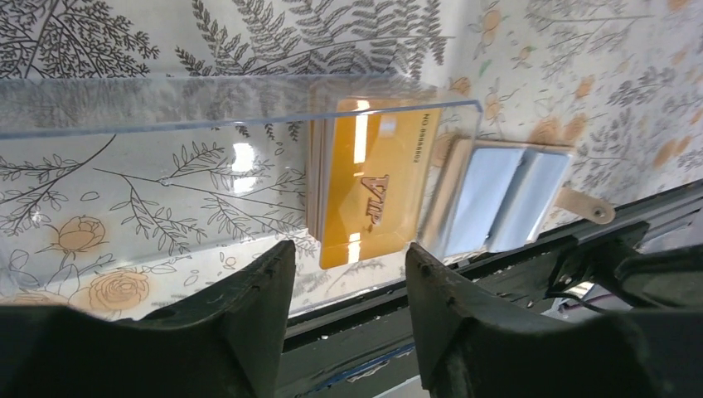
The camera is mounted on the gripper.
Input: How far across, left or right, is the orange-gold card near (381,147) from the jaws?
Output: To be in line with the orange-gold card, the fingertips should slide 0.6 inches to the right.
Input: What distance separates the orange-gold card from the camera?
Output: The scene depth at the orange-gold card is 6.4 inches.
